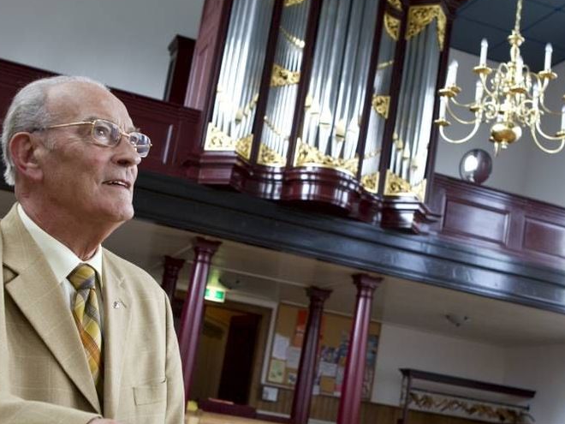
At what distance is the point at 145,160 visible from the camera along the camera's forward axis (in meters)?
8.64

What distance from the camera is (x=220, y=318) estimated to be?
14.5 meters

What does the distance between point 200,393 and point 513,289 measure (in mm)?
6472

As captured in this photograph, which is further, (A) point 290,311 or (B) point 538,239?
(A) point 290,311

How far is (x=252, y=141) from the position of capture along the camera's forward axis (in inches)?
352

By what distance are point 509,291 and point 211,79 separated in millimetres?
4061

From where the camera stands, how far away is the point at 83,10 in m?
12.2

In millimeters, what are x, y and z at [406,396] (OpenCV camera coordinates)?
(1735, 2582, 12372)

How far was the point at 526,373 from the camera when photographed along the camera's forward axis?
45.8 ft

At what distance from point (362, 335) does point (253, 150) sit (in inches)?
95.8

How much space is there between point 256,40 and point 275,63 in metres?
0.30

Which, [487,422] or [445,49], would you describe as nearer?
[445,49]

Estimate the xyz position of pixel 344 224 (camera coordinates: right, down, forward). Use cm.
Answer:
(65, 13, 928)

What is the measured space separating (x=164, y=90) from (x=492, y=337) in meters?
6.34

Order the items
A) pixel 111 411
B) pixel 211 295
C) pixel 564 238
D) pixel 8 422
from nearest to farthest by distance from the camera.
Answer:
pixel 8 422 < pixel 111 411 < pixel 564 238 < pixel 211 295

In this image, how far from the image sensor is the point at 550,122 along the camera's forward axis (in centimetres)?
1402

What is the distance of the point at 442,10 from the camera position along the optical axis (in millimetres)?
9989

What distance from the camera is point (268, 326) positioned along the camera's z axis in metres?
13.5

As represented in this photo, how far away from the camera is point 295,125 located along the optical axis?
903 cm

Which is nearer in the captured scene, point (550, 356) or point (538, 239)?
point (538, 239)

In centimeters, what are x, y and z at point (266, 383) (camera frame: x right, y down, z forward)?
(-23, 253, 1312)

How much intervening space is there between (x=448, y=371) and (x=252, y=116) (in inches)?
280

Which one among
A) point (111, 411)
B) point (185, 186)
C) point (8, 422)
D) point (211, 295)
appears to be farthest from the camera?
point (211, 295)
